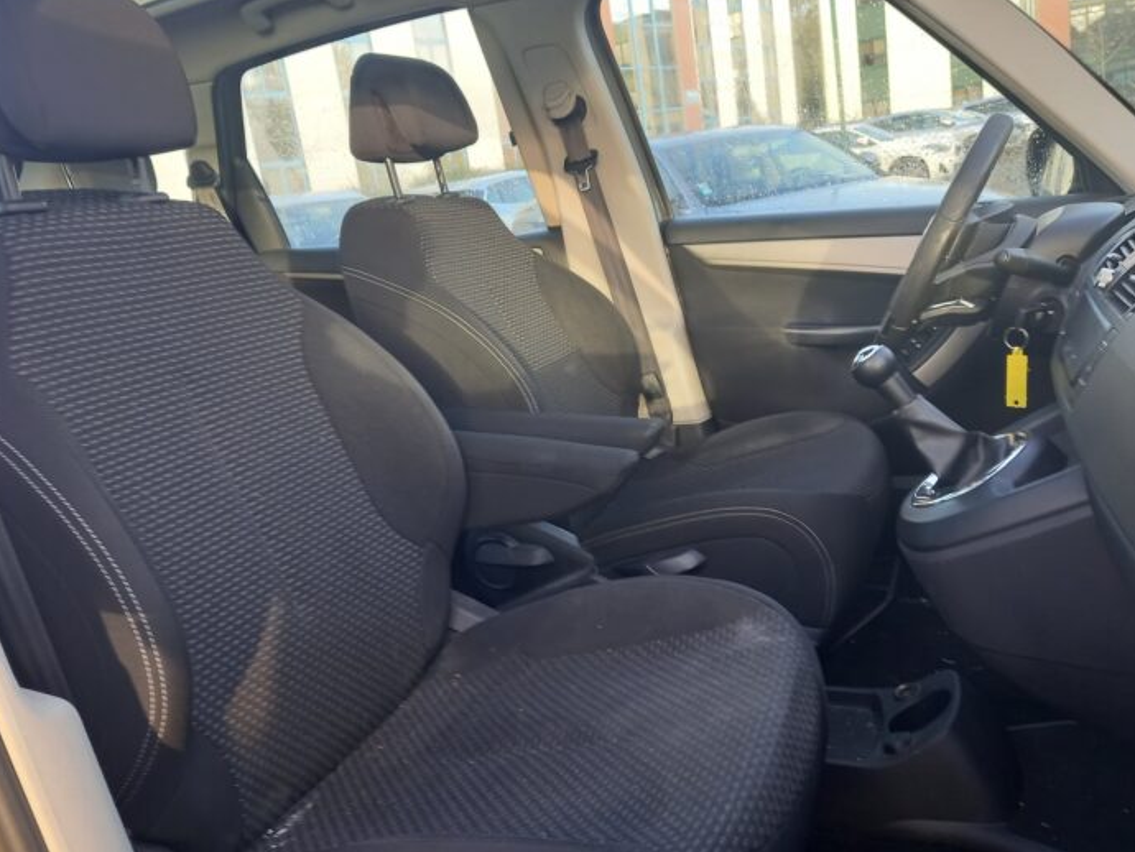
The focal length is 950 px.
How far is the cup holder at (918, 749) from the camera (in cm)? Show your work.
Edge pixels: (825, 754), (1011, 754)
Actual size ≈ 23.8 cm
Size in pixels = 1011 - 825 = 186 px
Depth = focal length · actual size / size in pixels = 950 · 23.8 / 186 = 121.6 cm
